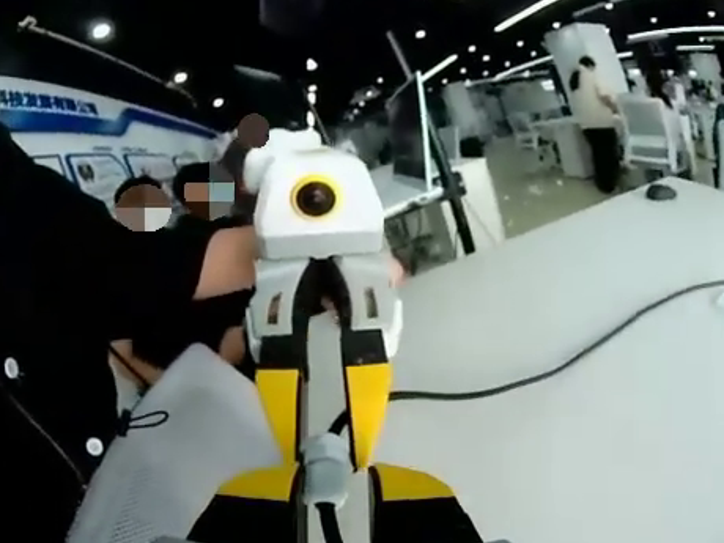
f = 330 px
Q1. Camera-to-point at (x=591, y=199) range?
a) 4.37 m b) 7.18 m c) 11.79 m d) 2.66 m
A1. d) 2.66 m

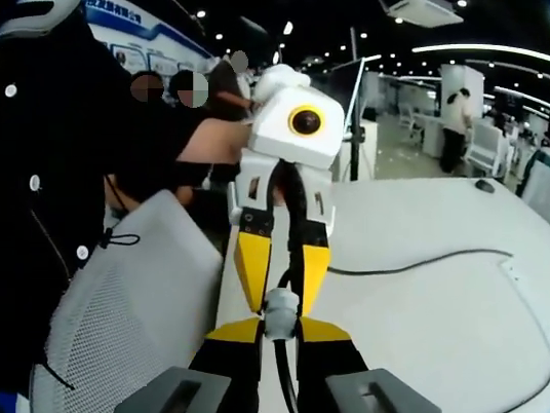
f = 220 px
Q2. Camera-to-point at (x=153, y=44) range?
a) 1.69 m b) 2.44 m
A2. a) 1.69 m

